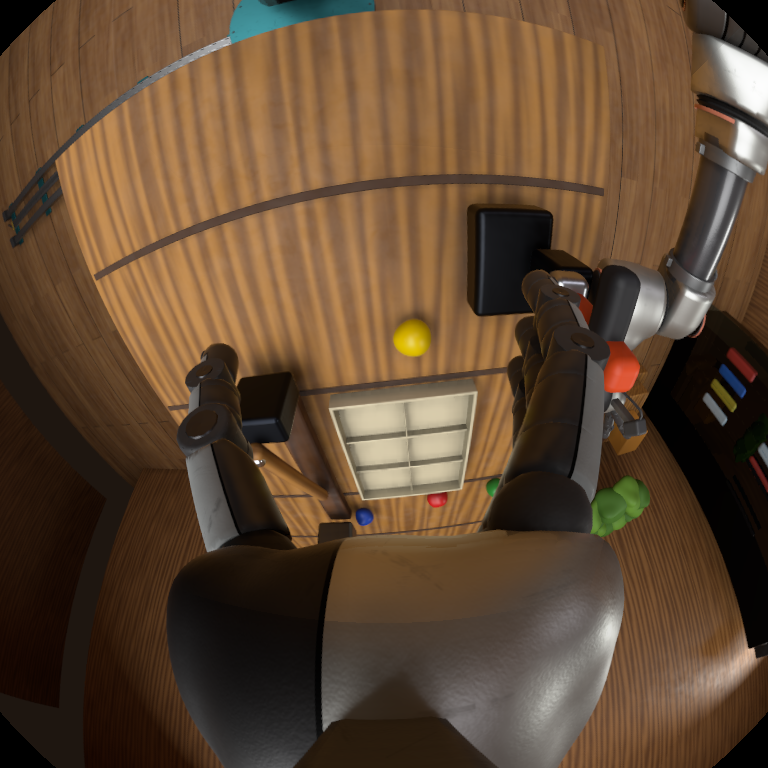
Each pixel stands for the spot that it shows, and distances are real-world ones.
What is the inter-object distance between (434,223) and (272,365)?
1.040 feet

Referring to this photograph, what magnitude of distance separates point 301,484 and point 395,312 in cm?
32.9

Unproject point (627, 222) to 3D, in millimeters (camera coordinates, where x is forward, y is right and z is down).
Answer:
(1000, 1190, -789)

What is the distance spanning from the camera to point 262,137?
9.65 inches

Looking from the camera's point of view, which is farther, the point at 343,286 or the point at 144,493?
the point at 144,493

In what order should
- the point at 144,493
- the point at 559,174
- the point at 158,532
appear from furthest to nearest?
the point at 144,493, the point at 158,532, the point at 559,174

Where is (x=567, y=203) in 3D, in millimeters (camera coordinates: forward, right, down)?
(301, 242, -238)

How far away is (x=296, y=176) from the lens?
11.13 inches

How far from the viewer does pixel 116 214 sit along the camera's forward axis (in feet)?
0.87

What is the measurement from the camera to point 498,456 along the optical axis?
654 millimetres

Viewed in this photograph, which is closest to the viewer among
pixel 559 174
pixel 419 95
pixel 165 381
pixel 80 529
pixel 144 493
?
pixel 419 95

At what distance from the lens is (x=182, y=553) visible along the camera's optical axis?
1.59 meters

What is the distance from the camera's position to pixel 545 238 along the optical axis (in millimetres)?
291

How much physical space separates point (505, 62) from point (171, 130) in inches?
15.82

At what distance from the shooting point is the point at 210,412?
0.09 meters

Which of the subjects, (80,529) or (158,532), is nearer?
(158,532)

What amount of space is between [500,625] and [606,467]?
2.41 m

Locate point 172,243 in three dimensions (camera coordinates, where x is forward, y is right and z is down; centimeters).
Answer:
(31.3, -28.7, -19.1)

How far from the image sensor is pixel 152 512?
1.84m

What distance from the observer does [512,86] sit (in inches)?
8.11

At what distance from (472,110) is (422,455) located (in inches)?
23.46

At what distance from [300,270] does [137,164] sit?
0.951ft

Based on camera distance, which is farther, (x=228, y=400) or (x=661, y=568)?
(x=661, y=568)
